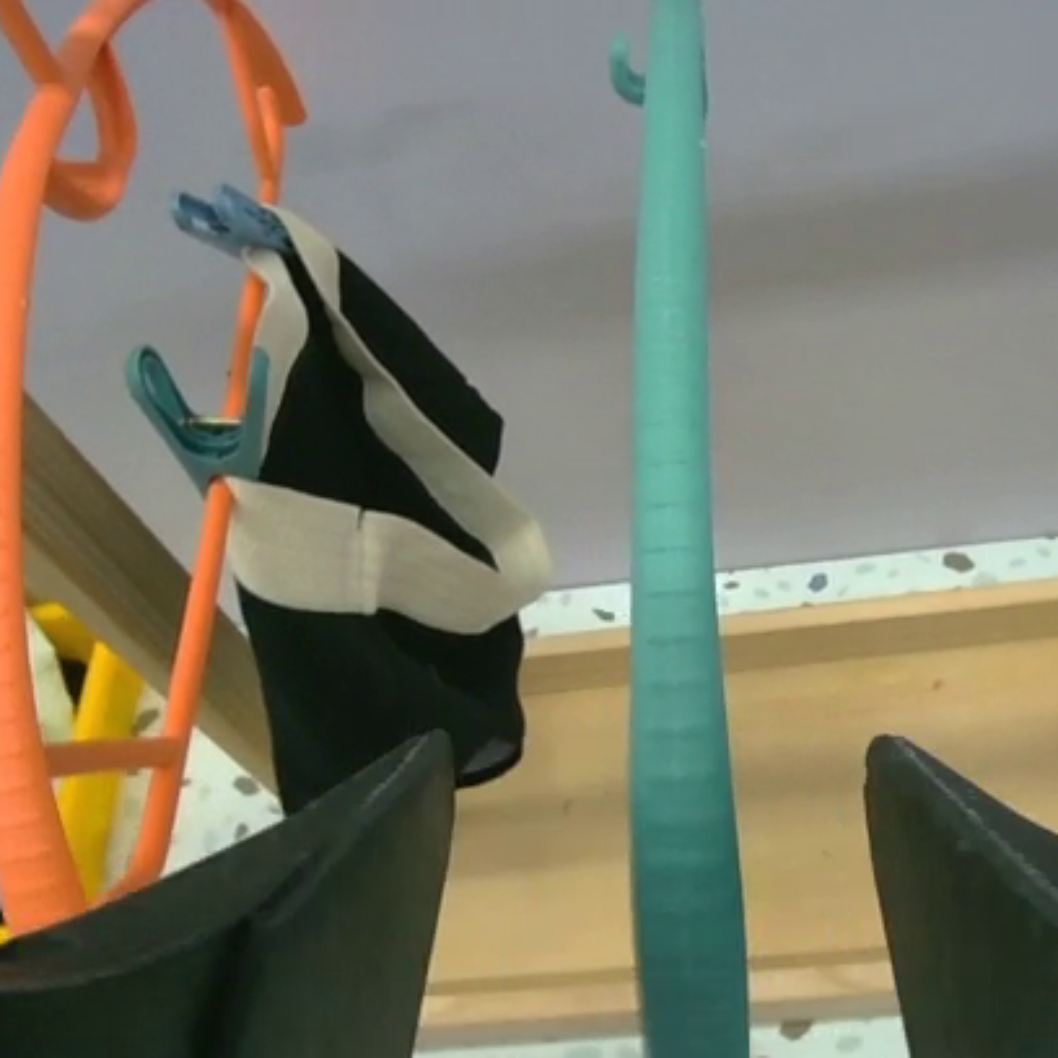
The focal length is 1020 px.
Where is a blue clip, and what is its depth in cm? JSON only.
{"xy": [234, 221], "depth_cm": 31.9}
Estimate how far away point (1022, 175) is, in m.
0.478
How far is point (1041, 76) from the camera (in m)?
0.438
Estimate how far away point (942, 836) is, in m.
0.112
